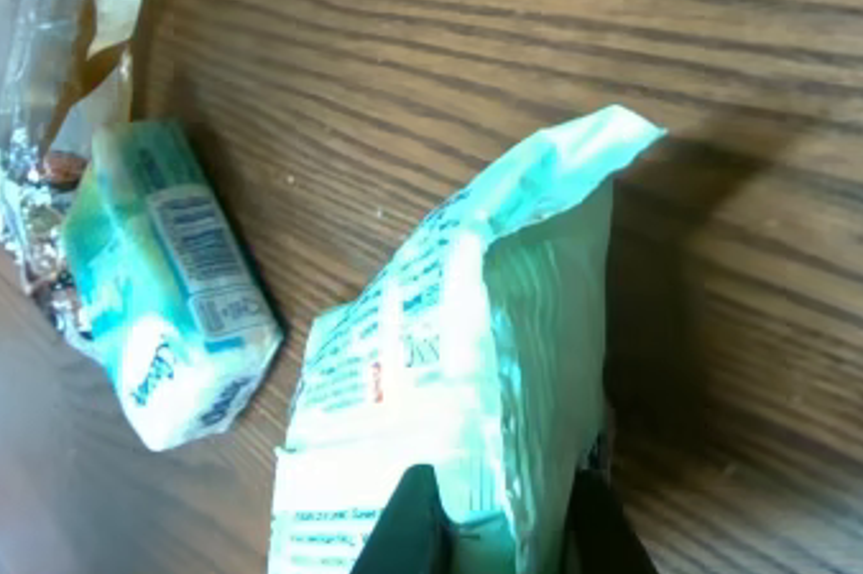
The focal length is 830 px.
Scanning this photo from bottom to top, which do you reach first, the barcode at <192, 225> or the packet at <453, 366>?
the packet

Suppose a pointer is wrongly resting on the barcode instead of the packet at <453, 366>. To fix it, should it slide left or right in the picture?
right

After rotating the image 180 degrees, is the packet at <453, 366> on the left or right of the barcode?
left

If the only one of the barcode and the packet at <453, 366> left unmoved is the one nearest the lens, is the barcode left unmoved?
no

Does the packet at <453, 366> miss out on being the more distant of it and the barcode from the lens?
yes

